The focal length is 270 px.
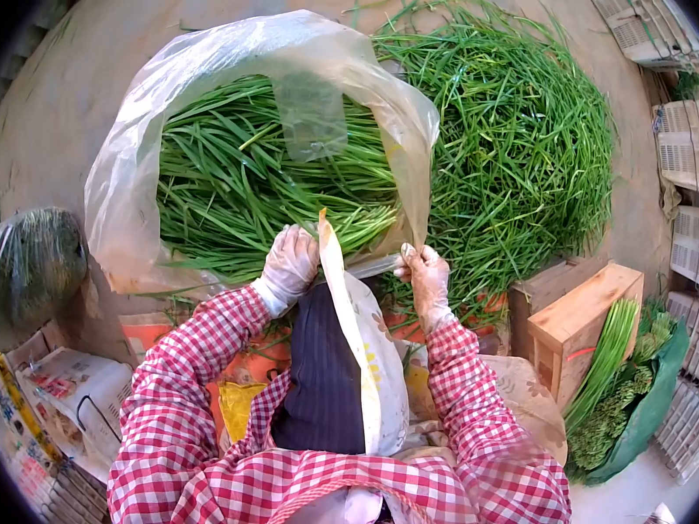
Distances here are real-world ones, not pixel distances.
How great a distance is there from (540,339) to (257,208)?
607mm

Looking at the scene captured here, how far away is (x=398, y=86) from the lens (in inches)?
13.47

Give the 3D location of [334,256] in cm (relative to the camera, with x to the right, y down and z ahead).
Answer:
(-1.4, -0.5, 25.4)

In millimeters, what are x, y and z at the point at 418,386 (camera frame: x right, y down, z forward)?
(129, 237, 457)

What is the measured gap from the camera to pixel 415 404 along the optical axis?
1.394 feet

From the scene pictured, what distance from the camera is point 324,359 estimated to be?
248 millimetres

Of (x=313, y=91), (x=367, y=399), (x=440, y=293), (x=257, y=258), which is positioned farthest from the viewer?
(x=257, y=258)

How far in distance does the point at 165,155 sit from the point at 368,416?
1.553 feet

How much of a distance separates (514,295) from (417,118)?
502 mm

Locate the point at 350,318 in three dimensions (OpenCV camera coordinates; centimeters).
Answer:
(0.1, 4.9, 22.6)

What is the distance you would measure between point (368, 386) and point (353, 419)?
32 mm

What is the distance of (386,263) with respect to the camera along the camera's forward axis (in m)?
0.416

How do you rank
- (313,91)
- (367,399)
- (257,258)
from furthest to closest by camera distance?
(257,258), (313,91), (367,399)

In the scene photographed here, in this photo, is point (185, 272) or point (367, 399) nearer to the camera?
point (367, 399)

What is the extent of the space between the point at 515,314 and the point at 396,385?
0.544 meters

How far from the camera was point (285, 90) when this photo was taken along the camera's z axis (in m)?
0.300

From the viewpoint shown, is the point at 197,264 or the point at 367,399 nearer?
the point at 367,399

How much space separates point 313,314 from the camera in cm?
31.4

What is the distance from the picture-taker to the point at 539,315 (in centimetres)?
47.2

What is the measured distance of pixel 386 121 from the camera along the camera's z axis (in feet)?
1.087

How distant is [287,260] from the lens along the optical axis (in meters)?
0.374

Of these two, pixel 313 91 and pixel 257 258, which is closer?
pixel 313 91

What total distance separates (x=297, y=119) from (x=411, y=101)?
18.6 cm
